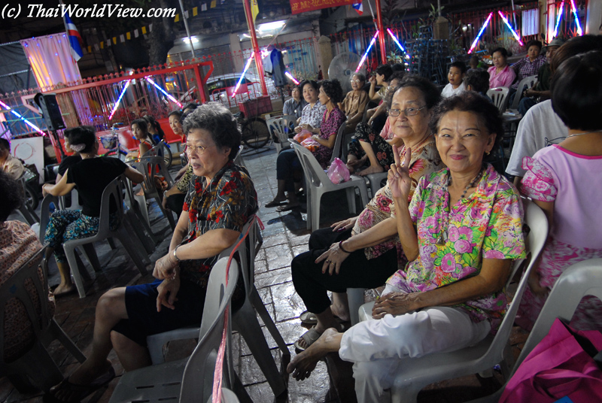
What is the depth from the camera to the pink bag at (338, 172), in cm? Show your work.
Opposite edges: (337, 157), (337, 184)
Physical span parallel to the image plane ≈ 24.6 cm
Apparent span = 184 − 157 = 27 px
Focal length ≈ 370 px
Distance from the camera = focal length × physical span ÷ apparent span = 370 × 24.6 ÷ 27 = 337.1 cm
